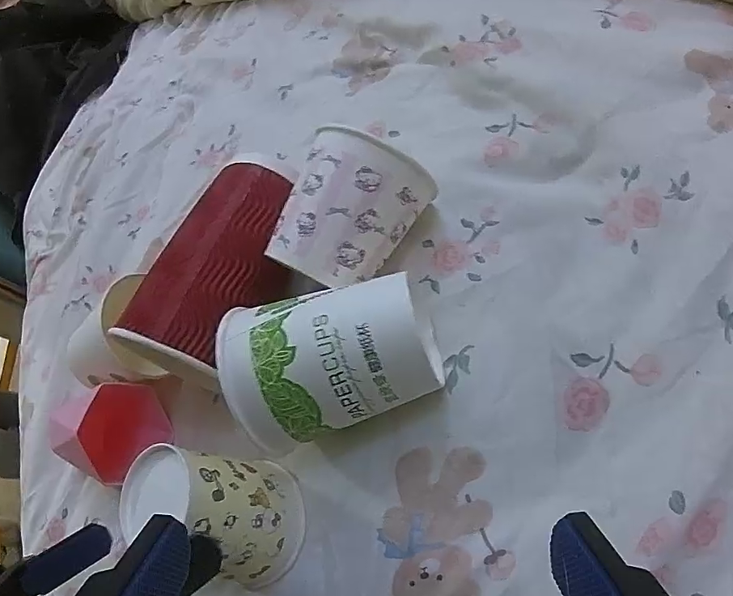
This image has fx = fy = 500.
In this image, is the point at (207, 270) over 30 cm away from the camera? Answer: nope
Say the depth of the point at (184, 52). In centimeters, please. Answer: 55.6 cm
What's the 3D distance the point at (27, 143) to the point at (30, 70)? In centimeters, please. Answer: 22.9 cm
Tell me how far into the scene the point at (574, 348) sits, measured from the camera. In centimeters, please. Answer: 19.7 cm
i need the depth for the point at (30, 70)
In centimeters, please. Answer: 75.5 cm
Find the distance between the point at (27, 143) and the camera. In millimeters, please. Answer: 680 mm
